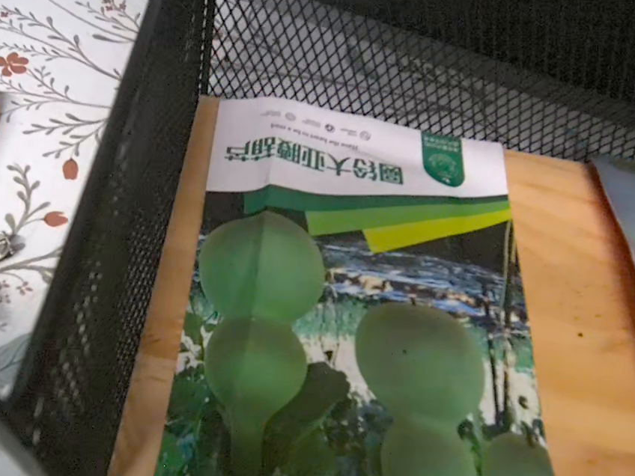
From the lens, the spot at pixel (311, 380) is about 16.4 centimetres away.
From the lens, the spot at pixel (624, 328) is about 20.4 centimetres away.
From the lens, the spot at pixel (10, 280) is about 16.2 centimetres away.
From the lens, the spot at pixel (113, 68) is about 22.7 centimetres away.
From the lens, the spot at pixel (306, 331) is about 17.3 centimetres away.
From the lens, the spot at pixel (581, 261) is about 21.7 centimetres away.
